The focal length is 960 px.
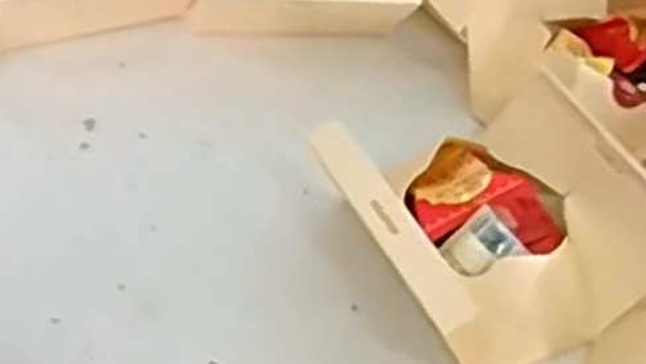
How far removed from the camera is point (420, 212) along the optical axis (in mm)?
494

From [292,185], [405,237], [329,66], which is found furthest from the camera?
[329,66]

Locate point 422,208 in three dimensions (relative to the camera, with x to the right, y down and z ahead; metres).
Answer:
(0.048, 0.013, 0.495)

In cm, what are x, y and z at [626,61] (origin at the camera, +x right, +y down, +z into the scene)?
(17.5, -7.1, 60.6)

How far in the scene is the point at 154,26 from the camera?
616 millimetres

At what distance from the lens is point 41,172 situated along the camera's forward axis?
51.9cm

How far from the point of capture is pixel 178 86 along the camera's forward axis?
588mm

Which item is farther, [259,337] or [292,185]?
[292,185]

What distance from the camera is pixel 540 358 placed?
0.493 m

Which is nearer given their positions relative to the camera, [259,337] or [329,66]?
[259,337]

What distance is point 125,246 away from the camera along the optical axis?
502 mm

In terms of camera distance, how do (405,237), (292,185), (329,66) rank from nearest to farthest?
(405,237) < (292,185) < (329,66)

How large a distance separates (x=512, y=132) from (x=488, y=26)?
75mm

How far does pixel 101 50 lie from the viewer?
59.4 cm

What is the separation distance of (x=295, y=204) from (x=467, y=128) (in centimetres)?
12.5

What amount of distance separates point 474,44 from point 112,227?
0.241 metres

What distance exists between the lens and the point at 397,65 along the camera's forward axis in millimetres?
618

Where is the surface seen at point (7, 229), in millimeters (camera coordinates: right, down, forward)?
(-166, 25, 489)

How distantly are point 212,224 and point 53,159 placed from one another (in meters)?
0.098

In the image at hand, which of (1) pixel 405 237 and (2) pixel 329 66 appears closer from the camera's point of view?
(1) pixel 405 237

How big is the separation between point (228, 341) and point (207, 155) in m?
0.125

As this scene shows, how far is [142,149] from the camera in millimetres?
552

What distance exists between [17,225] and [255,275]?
12.9cm
